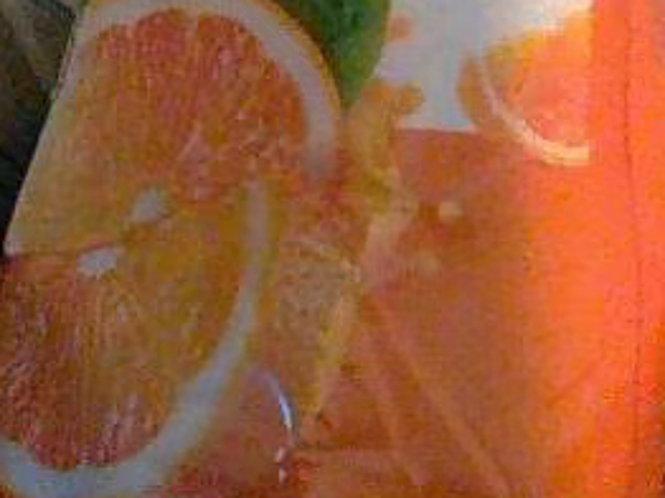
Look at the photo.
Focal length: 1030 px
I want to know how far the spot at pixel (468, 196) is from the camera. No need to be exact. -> 6 cm
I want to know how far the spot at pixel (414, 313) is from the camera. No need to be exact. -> 6 cm
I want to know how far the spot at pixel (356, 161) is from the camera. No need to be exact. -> 6 cm
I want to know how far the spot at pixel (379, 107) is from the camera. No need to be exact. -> 7 cm
